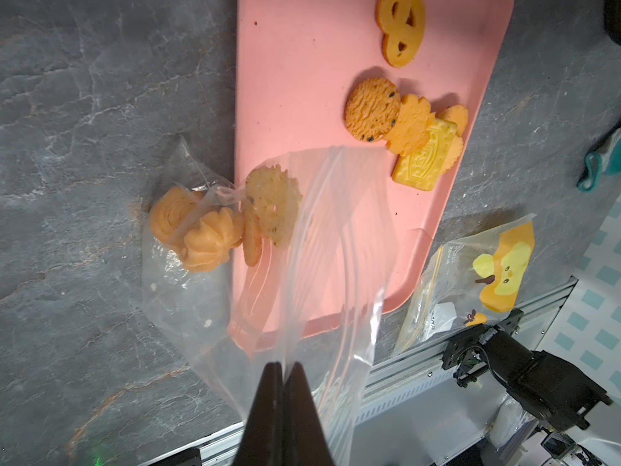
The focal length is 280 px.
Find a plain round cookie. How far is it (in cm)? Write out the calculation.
Pixel: (374, 99)
Edges: (346, 102), (398, 115)
Size in pixels = sqrt((398 - 346)^2 + (115 - 102)^2) = 54 px
True size: about 4.1 cm
Distance from the camera = focal length * true size / size in pixels = 280 * 4.1 / 54 = 21.3 cm
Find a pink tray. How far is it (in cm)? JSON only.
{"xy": [310, 35], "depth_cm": 17.6}
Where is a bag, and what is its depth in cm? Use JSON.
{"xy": [209, 319], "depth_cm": 24.1}
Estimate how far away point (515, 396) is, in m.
0.446
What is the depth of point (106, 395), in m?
0.229
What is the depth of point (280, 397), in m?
0.080
